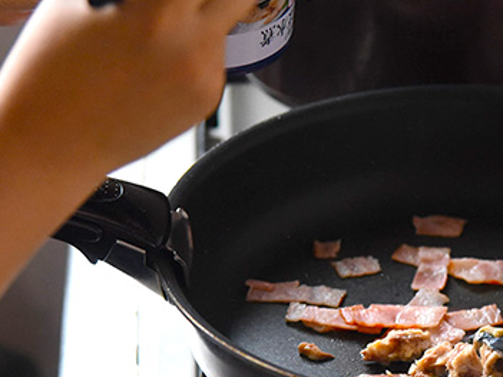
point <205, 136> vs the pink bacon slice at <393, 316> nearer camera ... pink bacon slice at <393, 316>
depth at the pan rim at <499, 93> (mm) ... 891
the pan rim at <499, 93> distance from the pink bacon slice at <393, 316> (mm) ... 131
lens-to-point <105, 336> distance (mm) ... 846
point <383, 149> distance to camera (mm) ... 907
